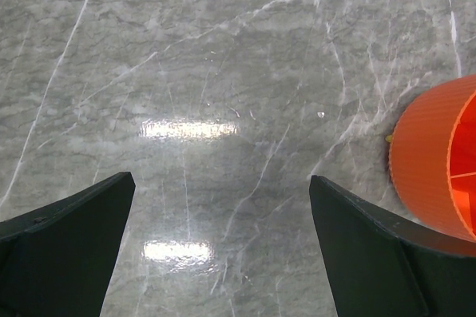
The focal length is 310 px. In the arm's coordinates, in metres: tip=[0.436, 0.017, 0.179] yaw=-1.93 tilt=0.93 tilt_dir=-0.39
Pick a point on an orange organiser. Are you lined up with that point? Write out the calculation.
Orange organiser: pixel (438, 158)
Where the gripper would land if lowered vertically: (221, 170)
Gap right in the picture: about 0.157 m
Gap up in the picture: about 0.014 m
Picture right, in the arm's axes = (cos(yaw), sin(yaw)) = (cos(-1.93), sin(-1.93)) = (-0.352, -0.936)
Picture up, in the arm's axes = (-sin(yaw), cos(yaw)) = (0.936, -0.352)
Move = gap right * picture right + gap up * picture up = 0.157 * (-0.352, -0.936) + 0.014 * (0.936, -0.352) = (-0.042, -0.152) m
New position = tip + move = (0.436, 0.017) + (-0.042, -0.152) = (0.394, -0.135) m
Distance to move = sqrt((-0.042)^2 + (-0.152)^2) = 0.158 m
Lined up (within 0.02 m)? 0.158 >= 0.02, so no
